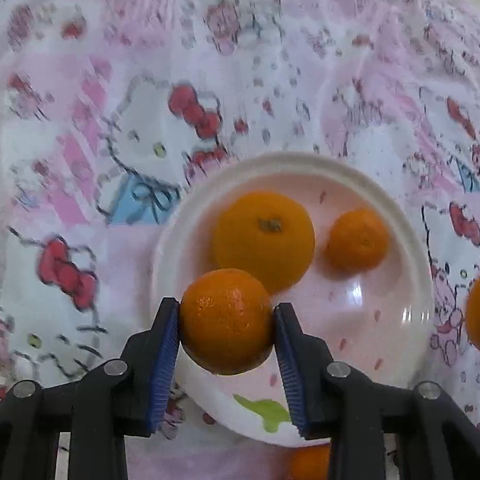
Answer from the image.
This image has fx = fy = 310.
(1) Would you mind estimating how wide the small dimpled mandarin is? I need it in mm.
Solution: roughly 34 millimeters
(2) Say which is nearer to the lens: the white plate or the larger orange fruit.
Solution: the larger orange fruit
(3) Based on this photo, what's the distance between the crinkly pink cartoon-cat cloth located at (73, 135) and the white plate located at (419, 261)? I need it in mm.
Solution: roughly 279 millimeters
(4) Estimate the real-world distance between the larger orange fruit located at (263, 239) and the small dimpled mandarin located at (227, 321). I need it in mm.
Solution: roughly 70 millimeters
